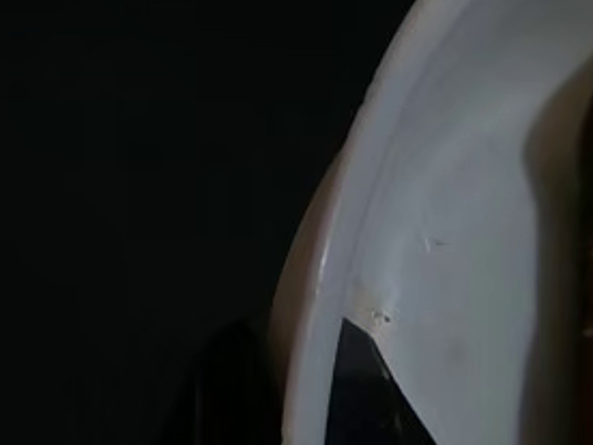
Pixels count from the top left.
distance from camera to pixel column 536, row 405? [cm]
Around 13.5 cm.

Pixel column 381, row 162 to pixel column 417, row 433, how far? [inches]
Somewhere around 1.0 in.

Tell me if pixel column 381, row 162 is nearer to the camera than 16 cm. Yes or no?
Yes

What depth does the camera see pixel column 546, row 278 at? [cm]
Approximately 13.7 cm.

